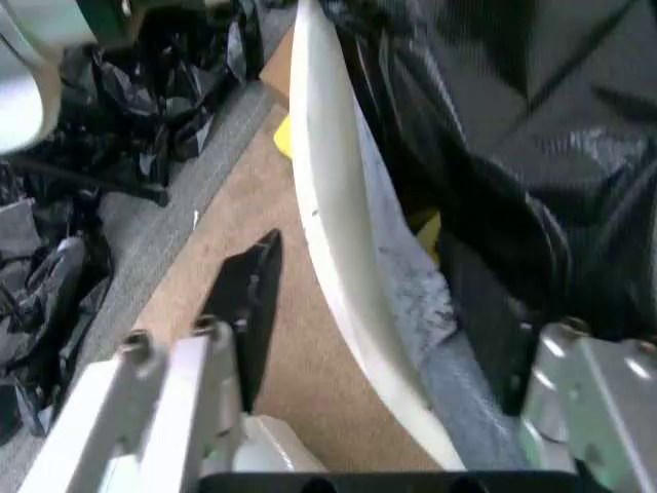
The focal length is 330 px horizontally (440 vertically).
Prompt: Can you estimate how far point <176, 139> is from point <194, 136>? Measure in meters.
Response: 0.047 meters

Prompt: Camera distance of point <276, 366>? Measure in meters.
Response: 0.547 meters

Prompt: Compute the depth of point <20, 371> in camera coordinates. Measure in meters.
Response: 0.864 meters

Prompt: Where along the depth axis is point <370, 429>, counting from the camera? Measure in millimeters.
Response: 454 millimeters

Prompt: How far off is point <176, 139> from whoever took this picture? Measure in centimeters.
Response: 77.3 centimeters

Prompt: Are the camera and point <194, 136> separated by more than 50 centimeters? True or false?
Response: true

